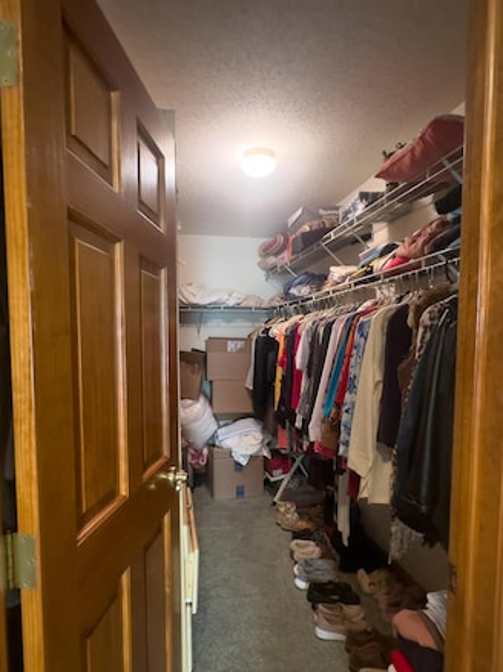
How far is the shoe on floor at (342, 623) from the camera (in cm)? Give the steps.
Edge pixels: (312, 623), (367, 623)
True size: about 25.4 cm
Size in pixels = 367 - 312 = 55 px
Focal length: about 380 px
Depth = focal length * true size / size in pixels = 380 * 25.4 / 55 = 175.5 cm
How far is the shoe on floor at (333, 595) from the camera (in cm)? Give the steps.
Edge pixels: (306, 598), (359, 596)
True size: about 27.5 cm
Size in pixels = sqrt((359 - 306)^2 + (598 - 596)^2) = 53 px
Depth = focal length * true size / size in pixels = 380 * 27.5 / 53 = 197.2 cm
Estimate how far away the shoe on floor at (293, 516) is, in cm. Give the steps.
Edge pixels: (275, 522), (312, 522)
True size: about 27.1 cm
Size in pixels = 312 - 275 = 37 px
Depth = focal length * true size / size in pixels = 380 * 27.1 / 37 = 278.3 cm
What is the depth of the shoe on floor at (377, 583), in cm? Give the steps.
Edge pixels: (356, 579), (394, 579)
True size: about 20.6 cm
Size in pixels = 394 - 356 = 38 px
Depth = focal length * true size / size in pixels = 380 * 20.6 / 38 = 206.0 cm
